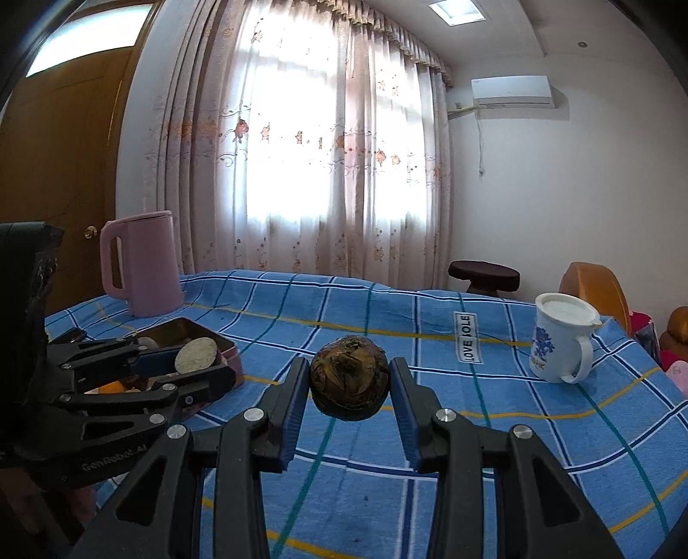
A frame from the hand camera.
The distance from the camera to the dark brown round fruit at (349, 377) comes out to 11 cm.
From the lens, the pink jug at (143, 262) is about 42 cm away.
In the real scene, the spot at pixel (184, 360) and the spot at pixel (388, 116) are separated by 201 cm, point to point.
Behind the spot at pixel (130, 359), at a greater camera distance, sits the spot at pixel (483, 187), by 198 cm.
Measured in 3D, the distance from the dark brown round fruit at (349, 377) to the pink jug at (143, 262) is 53 cm.
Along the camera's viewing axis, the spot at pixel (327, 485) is 16 cm out.
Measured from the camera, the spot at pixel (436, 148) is 200 cm away.
